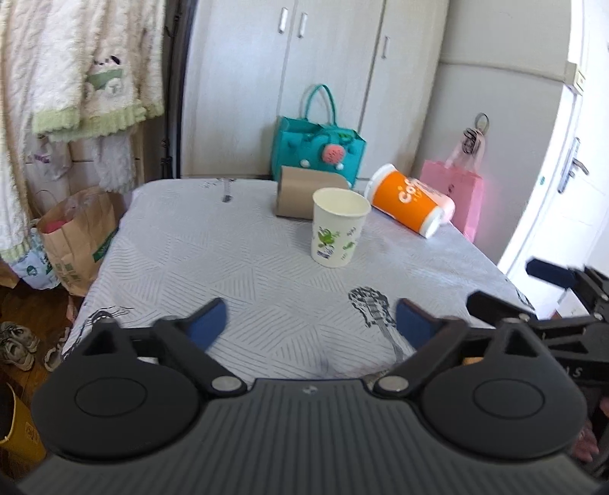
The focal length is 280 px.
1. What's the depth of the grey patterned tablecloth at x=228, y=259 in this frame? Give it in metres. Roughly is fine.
Maybe 0.32 metres.
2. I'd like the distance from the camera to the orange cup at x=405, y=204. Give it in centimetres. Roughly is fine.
It's roughly 47 centimetres from the lens.
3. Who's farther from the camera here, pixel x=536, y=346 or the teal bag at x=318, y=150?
The teal bag at x=318, y=150 is farther.
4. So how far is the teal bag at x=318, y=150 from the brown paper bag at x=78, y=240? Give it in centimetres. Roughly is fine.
That's roughly 86 centimetres.
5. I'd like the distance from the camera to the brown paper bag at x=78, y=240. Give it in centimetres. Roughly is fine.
Roughly 71 centimetres.
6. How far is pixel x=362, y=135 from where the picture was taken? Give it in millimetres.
Maybe 1137 millimetres.
